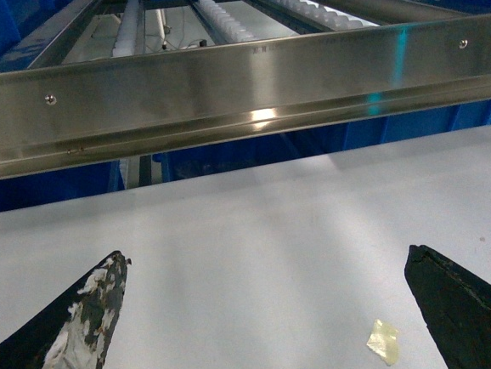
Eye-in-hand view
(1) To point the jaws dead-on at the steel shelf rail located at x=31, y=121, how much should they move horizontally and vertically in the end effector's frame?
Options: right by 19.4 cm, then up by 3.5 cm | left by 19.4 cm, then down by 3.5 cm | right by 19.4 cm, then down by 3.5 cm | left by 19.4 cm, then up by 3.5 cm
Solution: left by 19.4 cm, then down by 3.5 cm
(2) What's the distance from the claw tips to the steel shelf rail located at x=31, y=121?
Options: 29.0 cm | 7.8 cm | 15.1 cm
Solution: 29.0 cm
